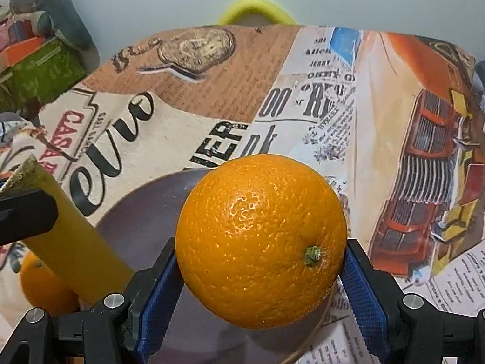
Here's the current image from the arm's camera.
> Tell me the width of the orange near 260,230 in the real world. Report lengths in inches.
I'd say 2.3 inches.
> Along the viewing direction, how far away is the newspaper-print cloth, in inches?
Roughly 11.5 inches from the viewpoint.
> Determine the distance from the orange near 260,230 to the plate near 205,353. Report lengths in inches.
Roughly 4.7 inches.
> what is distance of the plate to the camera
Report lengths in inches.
Estimated at 5.9 inches.
